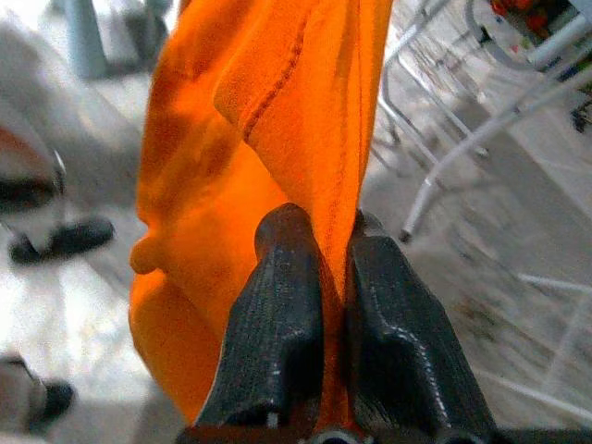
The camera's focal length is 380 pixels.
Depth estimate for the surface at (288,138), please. 8.9 centimeters
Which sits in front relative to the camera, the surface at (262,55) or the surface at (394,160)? the surface at (262,55)
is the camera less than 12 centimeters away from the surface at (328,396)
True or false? true
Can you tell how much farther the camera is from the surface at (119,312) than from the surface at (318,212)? 68.2 centimeters
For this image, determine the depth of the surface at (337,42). 7.8 centimeters
